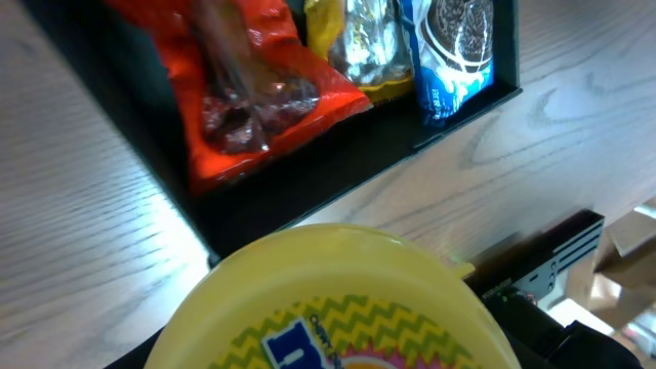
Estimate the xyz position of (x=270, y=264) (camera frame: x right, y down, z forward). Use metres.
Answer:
(-0.012, 0.016, 0.065)

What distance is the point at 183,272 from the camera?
0.767ft

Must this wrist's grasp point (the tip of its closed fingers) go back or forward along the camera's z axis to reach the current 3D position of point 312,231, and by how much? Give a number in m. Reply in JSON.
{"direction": "back", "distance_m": 0.023}

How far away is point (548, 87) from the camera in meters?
0.323

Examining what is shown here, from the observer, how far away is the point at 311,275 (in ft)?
0.200

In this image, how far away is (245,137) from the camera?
0.546ft

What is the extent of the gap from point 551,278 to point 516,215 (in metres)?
0.116

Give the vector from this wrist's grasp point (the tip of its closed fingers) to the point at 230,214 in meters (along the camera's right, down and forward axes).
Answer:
(-0.052, -0.018, 0.079)

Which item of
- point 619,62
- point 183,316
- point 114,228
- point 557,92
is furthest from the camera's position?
point 619,62

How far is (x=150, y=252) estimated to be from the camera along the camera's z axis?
218 mm

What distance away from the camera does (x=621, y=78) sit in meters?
0.369

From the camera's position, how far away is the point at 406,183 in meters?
0.292

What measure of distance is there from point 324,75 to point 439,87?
0.198ft

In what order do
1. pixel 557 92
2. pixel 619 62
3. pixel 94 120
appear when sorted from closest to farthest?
pixel 94 120
pixel 557 92
pixel 619 62

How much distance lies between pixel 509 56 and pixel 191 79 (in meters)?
0.168

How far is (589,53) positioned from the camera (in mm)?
330

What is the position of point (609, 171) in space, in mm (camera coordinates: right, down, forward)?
(373, -17, 441)

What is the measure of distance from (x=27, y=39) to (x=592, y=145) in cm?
51.9

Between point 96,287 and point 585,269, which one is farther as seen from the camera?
point 585,269

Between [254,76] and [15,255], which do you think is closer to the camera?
[254,76]

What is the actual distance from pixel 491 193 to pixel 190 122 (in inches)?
11.98

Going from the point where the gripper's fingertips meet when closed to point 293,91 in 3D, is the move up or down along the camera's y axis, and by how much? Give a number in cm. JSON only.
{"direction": "up", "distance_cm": 8.0}

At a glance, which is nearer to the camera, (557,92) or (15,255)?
(15,255)

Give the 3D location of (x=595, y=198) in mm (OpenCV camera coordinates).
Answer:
(362, 19, 452)

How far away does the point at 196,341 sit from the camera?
2.46 inches

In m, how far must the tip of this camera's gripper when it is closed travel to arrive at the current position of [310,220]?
0.168

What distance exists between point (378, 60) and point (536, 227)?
343mm
